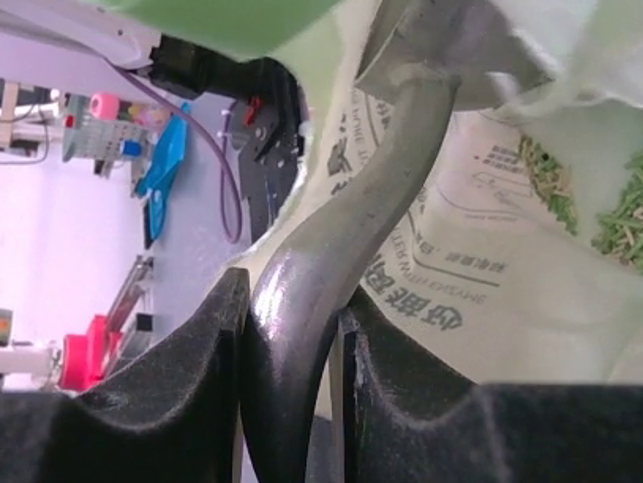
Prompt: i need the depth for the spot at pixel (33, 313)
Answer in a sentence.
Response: From the viewpoint of this photo, the spot at pixel (33, 313) is 275.9 cm away.

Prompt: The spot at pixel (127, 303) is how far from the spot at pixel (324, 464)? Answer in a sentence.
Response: In the real scene, the spot at pixel (324, 464) and the spot at pixel (127, 303) are separated by 72.6 cm, point to point.

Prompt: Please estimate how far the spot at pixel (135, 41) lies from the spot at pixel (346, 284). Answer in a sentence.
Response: Measured point to point, the spot at pixel (135, 41) and the spot at pixel (346, 284) are 52.0 cm apart.

